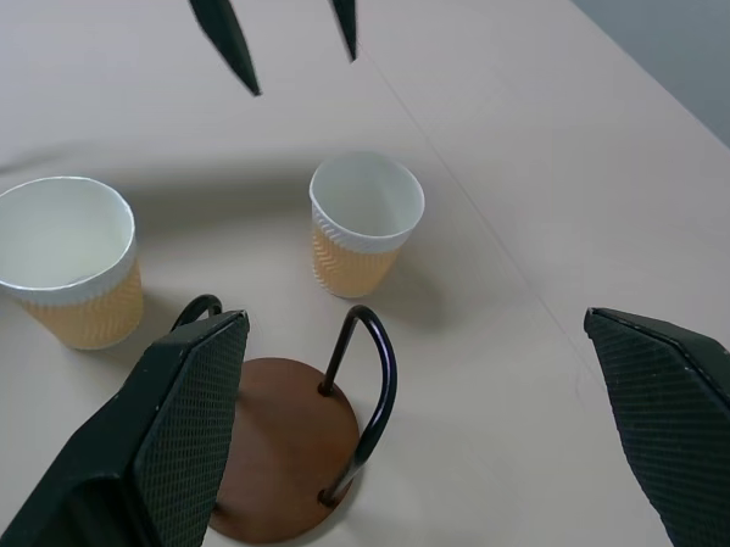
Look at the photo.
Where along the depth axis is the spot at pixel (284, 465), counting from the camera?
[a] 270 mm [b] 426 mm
[a]
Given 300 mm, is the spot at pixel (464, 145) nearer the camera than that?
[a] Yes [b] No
[b]
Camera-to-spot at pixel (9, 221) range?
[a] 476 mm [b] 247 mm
[b]
